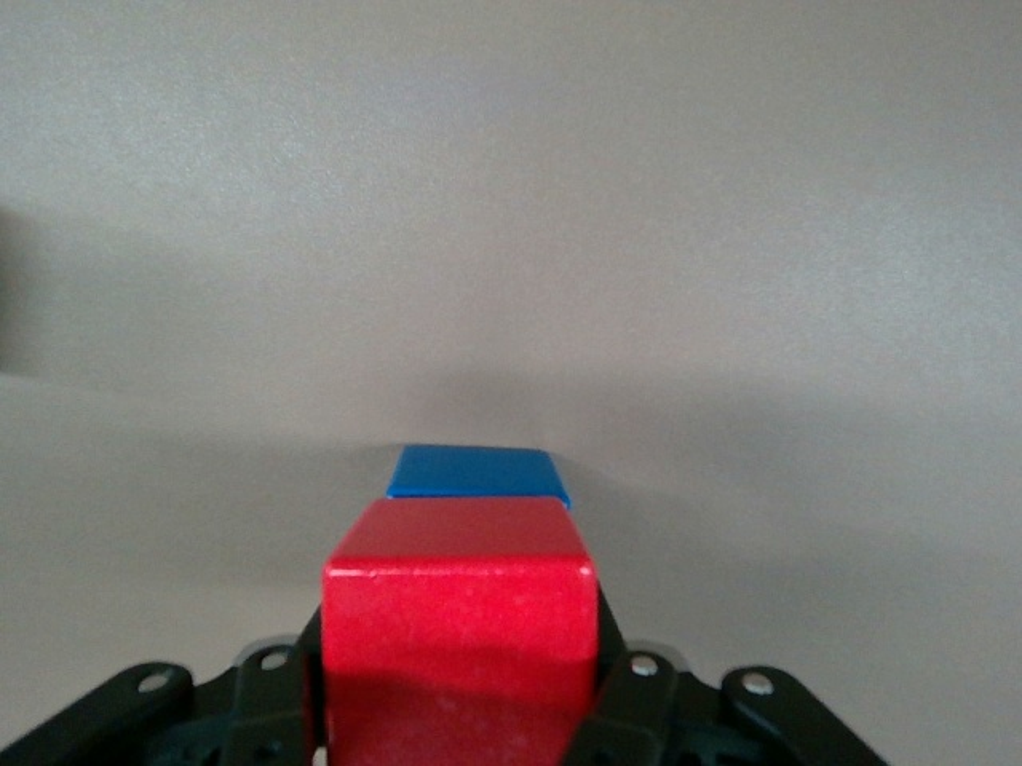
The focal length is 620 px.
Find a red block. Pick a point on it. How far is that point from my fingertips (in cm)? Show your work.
Where the fingertips would meet: pixel (474, 610), depth ≈ 16.4 cm
Red block: pixel (459, 599), depth ≈ 11.8 cm
Forward = object depth - fingertip depth = 11.8 - 16.4 = -4.6 cm
Right of the fingertips ≈ 0.0 cm
Down from the fingertips ≈ -1.9 cm
Total distance = sqrt(forward^2 + right^2 + down^2) = sqrt((-4.6)^2 + 0.0^2 + (-1.9)^2) = 5.0 cm
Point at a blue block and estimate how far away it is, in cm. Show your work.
Position in the image: (431, 469)
Edges: (394, 469), (559, 478)
Size in pixels = sqrt((559 - 394)^2 + (478 - 469)^2) = 165 px
True size ≈ 4.9 cm
Distance = focal length * true size / size in pixels = 620 * 4.9 / 165 = 18.4 cm
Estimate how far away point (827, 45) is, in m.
0.196
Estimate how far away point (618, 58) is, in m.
0.193
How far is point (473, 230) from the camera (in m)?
0.199
